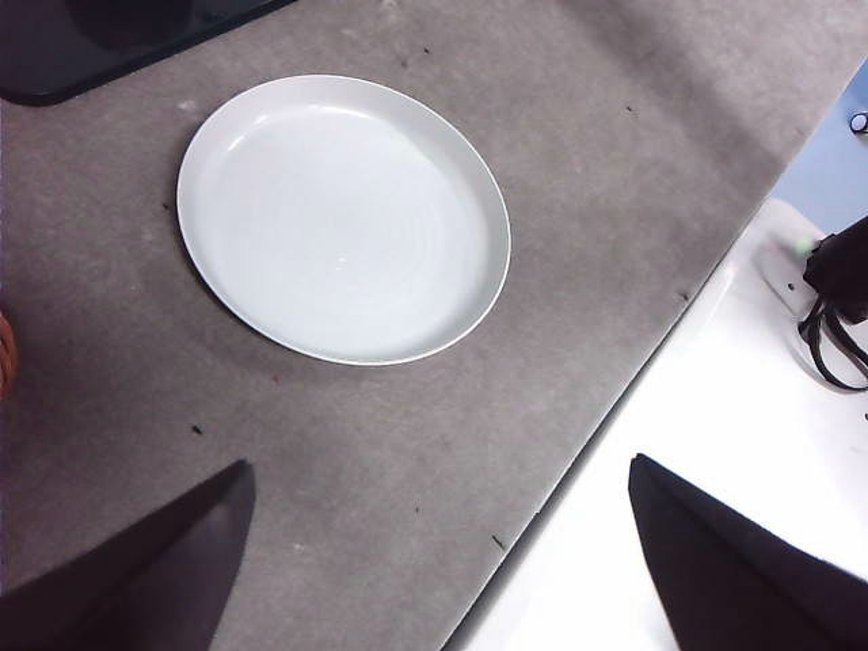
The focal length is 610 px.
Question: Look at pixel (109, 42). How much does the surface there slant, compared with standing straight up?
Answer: 89°

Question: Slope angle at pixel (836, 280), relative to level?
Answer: 75°

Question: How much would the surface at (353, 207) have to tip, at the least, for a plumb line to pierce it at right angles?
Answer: 0°

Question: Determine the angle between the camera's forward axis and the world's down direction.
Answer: 30°

